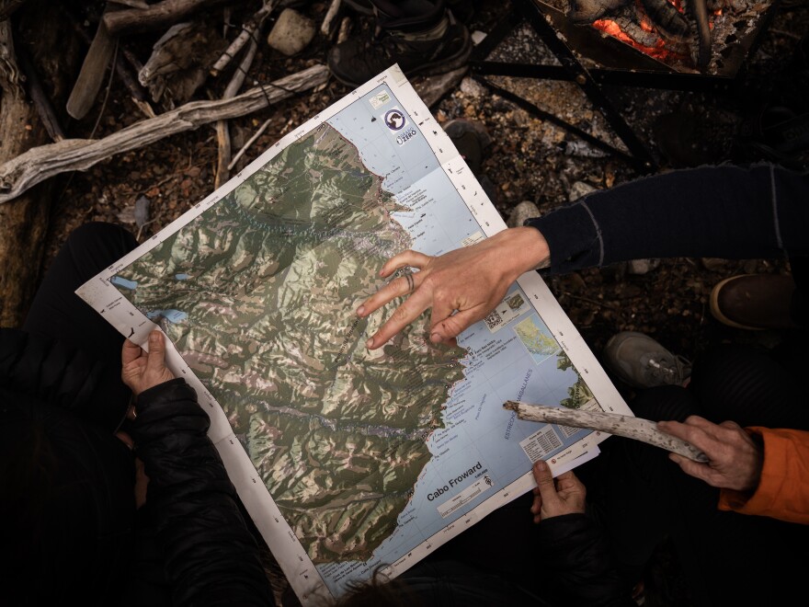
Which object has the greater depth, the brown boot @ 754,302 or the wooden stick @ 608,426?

brown boot

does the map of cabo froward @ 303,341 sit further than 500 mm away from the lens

Yep

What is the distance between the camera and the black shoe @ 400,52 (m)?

0.818

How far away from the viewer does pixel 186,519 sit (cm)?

58.4

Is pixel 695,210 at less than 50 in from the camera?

Yep

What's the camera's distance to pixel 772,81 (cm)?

73.0

